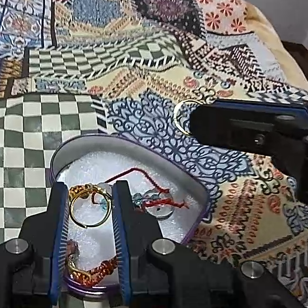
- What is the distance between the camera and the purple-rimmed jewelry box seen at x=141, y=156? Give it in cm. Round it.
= 19
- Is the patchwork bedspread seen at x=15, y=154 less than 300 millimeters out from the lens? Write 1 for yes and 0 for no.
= 1
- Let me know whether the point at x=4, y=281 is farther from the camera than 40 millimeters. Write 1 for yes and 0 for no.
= 1
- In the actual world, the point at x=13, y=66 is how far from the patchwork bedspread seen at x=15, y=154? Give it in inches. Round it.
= 6
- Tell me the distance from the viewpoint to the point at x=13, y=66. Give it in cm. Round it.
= 30
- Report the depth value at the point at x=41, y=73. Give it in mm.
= 288
